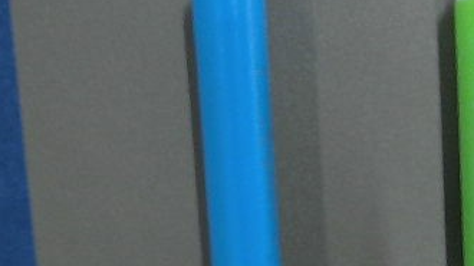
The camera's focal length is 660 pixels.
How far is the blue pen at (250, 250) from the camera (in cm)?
13.8
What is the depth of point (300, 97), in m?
0.151
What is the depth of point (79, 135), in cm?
15.1
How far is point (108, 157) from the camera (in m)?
0.151
